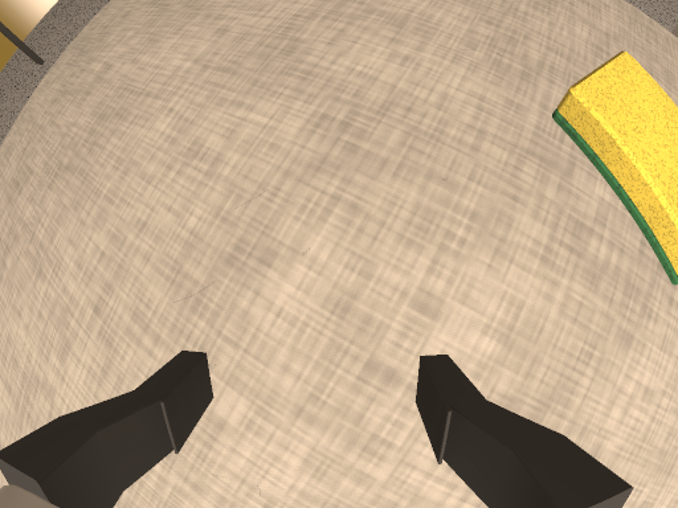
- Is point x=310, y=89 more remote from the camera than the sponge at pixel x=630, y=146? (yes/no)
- yes
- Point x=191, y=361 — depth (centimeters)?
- About 9.8 cm from the camera.
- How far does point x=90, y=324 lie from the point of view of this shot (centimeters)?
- That's 14.5 cm.
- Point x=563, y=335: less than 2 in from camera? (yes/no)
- no
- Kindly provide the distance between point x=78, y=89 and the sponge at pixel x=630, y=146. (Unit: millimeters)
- About 372 mm, straight-line.
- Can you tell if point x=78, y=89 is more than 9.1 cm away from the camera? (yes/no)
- yes
